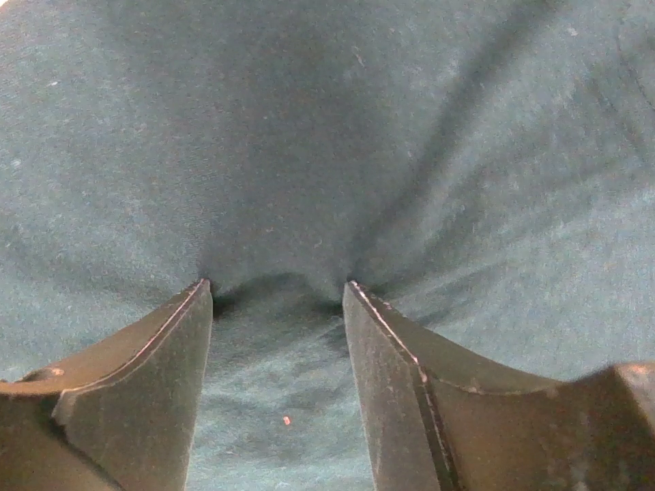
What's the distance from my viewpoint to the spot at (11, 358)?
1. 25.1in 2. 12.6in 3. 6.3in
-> 3
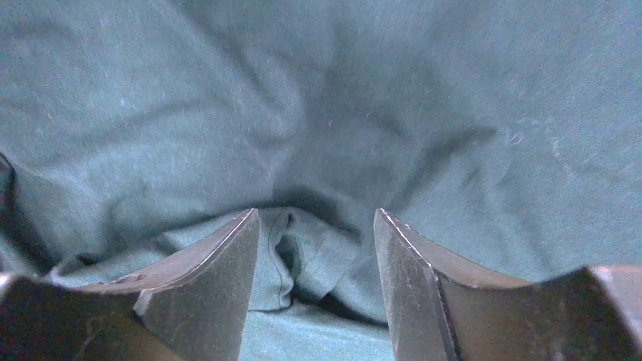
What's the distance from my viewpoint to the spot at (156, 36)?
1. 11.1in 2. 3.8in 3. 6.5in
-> 3
